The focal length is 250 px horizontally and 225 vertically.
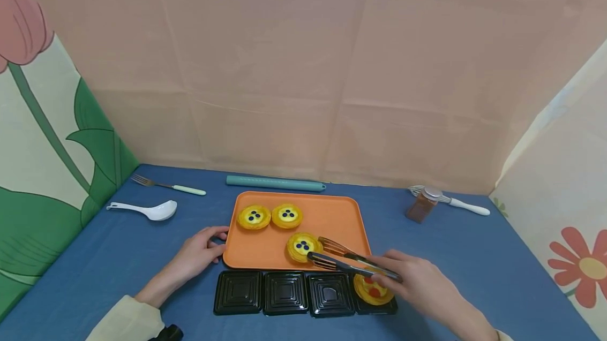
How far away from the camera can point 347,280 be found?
500mm

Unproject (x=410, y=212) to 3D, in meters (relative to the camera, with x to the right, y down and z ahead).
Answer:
(0.270, 0.117, 0.644)

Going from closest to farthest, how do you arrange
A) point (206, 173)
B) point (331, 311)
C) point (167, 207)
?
1. point (331, 311)
2. point (167, 207)
3. point (206, 173)

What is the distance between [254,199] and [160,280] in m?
0.283

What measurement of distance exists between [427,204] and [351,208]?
0.584 feet

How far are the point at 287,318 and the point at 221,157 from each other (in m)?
0.442

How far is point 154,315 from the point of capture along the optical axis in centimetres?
36.1

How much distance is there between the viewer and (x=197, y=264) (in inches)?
16.61

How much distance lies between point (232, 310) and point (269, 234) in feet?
0.590

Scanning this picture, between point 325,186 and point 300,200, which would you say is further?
point 325,186

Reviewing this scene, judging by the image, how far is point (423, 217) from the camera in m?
0.636

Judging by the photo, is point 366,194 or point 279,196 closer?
point 279,196

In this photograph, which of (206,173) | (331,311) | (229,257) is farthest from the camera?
(206,173)

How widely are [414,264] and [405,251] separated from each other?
21.6 cm

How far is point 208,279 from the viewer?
1.545 feet

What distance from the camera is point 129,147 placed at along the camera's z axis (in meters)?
0.645

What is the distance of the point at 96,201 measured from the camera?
0.558 metres

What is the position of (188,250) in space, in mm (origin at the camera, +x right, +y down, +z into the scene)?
(-193, 149, 426)

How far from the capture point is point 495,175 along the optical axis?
737mm

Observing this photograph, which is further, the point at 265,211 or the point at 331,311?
the point at 265,211

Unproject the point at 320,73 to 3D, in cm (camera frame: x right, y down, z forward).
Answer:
(3.4, -21.1, 49.9)

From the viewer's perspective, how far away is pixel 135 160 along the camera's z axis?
2.225 ft

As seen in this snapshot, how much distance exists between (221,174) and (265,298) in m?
0.385
